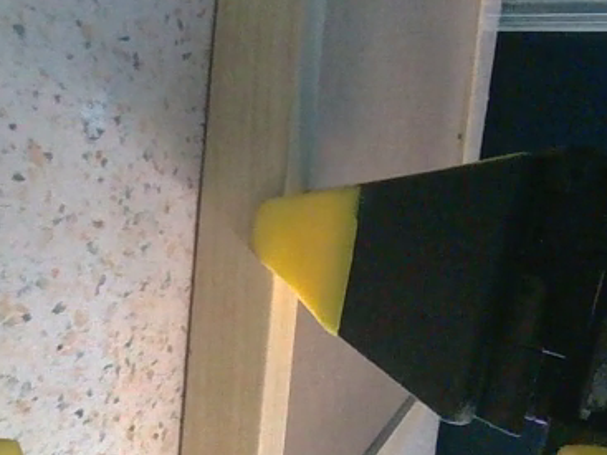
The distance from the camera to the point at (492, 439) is 75 centimeters.
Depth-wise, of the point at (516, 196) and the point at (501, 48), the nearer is the point at (516, 196).
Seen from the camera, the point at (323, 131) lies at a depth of 21 centimeters.
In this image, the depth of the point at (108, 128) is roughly 14 centimeters.
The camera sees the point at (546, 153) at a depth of 13 centimeters.
